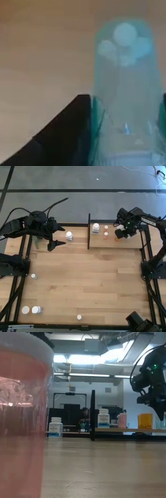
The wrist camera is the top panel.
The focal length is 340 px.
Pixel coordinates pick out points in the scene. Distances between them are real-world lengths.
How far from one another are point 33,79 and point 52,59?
0.012 meters

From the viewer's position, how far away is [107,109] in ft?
0.313

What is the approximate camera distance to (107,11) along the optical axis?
5.00 inches

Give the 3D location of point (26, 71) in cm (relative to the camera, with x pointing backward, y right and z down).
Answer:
(-13.8, -2.3, -0.5)

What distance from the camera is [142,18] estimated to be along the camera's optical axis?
0.129 m

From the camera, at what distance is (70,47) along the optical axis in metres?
0.134

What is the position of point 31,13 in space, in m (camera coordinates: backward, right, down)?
(-0.126, -0.020, -0.026)

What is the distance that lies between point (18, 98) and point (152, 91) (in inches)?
2.59

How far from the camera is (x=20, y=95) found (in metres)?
0.144

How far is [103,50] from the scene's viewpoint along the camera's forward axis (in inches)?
4.43

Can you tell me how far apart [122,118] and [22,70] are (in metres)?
0.060

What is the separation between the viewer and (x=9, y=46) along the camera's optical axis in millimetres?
132

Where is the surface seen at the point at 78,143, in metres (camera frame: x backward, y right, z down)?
(-0.077, -0.001, 0.014)

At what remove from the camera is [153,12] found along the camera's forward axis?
128 mm

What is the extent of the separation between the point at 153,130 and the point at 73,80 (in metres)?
0.059

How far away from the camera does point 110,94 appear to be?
0.326 ft
